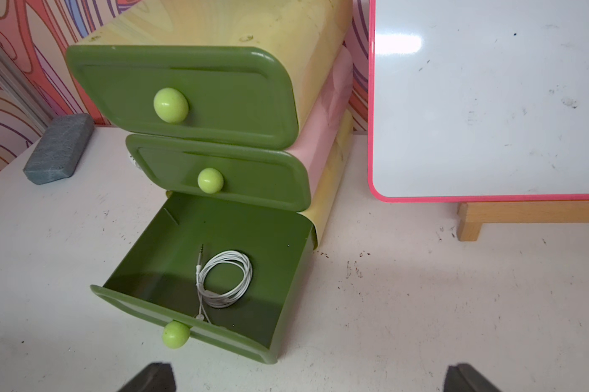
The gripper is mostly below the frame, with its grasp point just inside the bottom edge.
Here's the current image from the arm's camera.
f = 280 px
How much space is there between your fingertips and the white coil at (248, 274)?
About 24.7 centimeters

